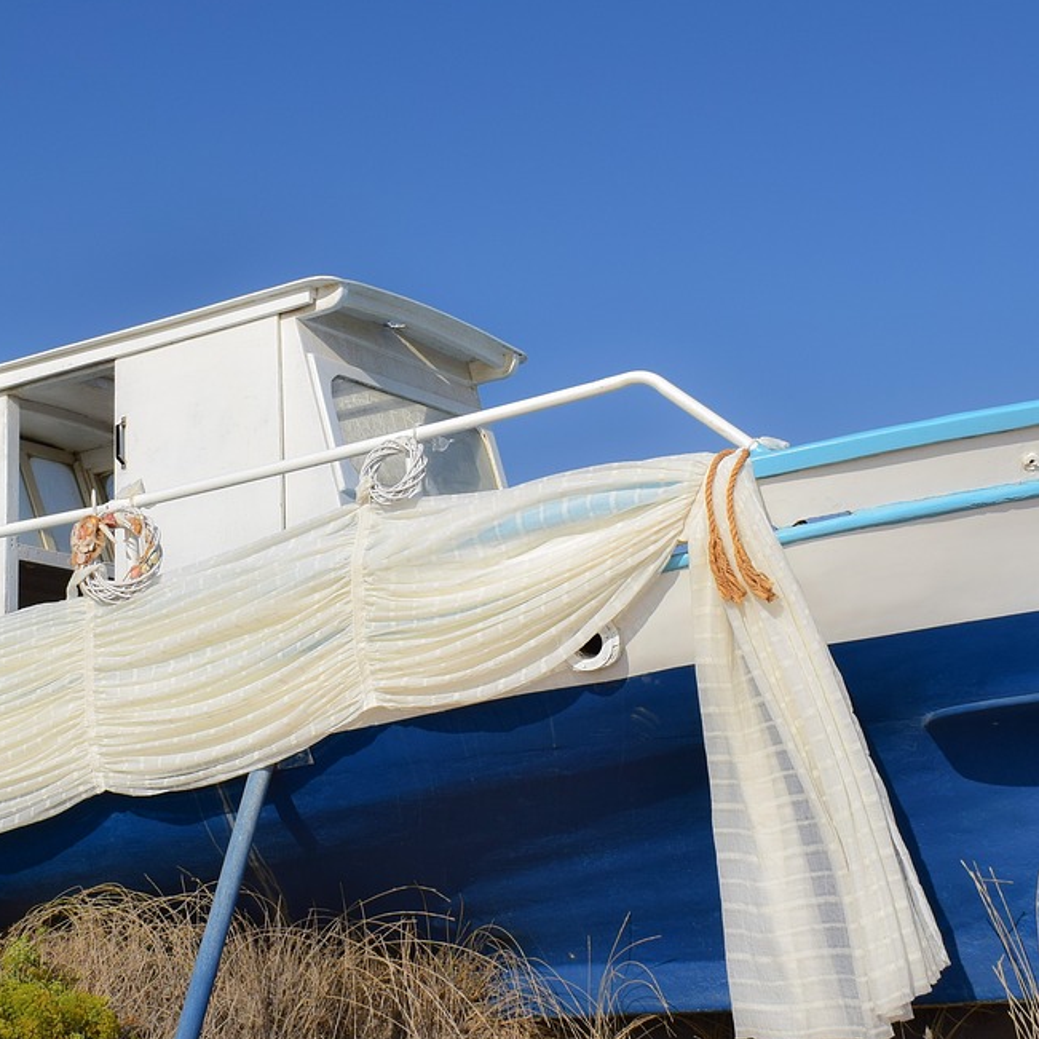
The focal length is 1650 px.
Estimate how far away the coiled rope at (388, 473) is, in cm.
604.7
